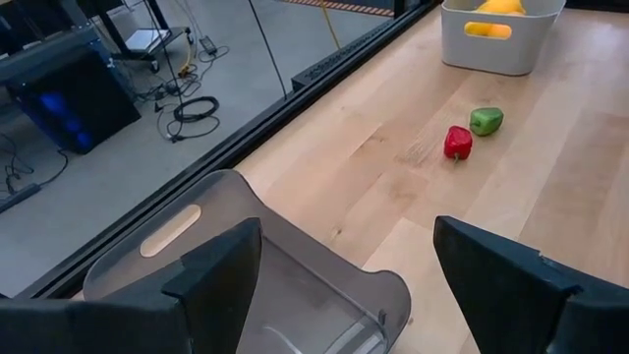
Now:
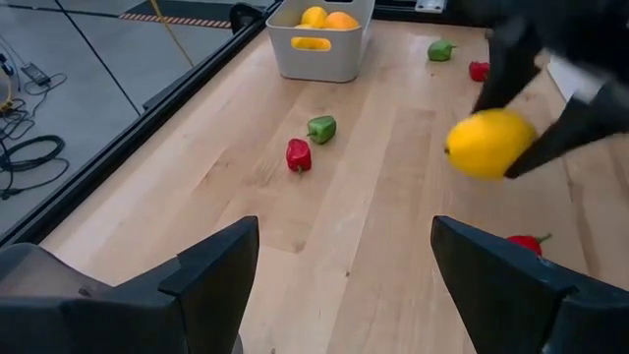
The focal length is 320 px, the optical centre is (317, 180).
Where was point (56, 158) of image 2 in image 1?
[211, 116]
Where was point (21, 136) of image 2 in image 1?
[190, 94]
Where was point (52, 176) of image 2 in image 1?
[206, 130]
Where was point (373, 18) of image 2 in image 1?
[566, 5]
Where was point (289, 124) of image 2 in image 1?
[447, 111]
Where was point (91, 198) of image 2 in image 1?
[263, 148]
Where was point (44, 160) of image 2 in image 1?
[203, 117]
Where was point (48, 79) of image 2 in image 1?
[215, 50]
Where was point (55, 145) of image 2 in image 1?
[212, 105]
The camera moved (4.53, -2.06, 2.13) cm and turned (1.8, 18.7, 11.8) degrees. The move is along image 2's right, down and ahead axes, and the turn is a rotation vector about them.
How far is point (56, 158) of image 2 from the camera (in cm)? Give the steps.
Match in image 1: (211, 116)
Lens distortion: small
With the camera's turn undone = (211, 116) rotated by (-1.8, -18.7, -11.8) degrees = (64, 154)
Disparity in x = 64 - 56 = 8 px, too small to triangulate
Depth by eye ≈ 173.4 cm
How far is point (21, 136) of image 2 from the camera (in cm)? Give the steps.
Match in image 1: (190, 94)
Lens distortion: small
With the camera's turn undone = (190, 94) rotated by (-1.8, -18.7, -11.8) degrees = (28, 133)
Disparity in x = 28 - 21 = 7 px, too small to triangulate
Depth by eye ≈ 189.9 cm
